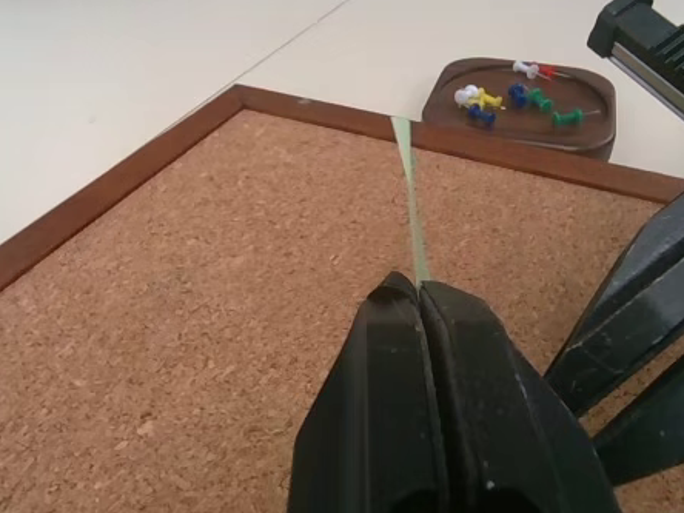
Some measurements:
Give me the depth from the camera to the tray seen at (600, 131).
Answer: 26.8cm.
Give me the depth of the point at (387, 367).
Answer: 7.1cm.
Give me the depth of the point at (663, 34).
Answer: 12.7cm.
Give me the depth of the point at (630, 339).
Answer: 8.6cm.
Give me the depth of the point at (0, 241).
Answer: 23.4cm.
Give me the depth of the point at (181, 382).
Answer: 16.7cm.
